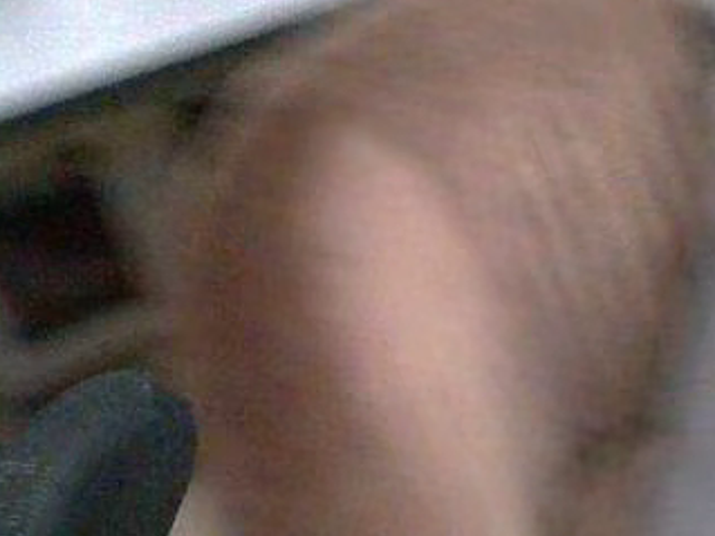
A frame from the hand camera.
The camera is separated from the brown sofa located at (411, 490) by 42.1cm.
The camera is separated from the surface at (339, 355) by 45.1cm.
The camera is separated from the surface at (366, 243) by 51.2cm.
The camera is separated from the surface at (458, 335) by 53.6cm.
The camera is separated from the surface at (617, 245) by 65.1cm.
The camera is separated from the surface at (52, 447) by 7.6cm.
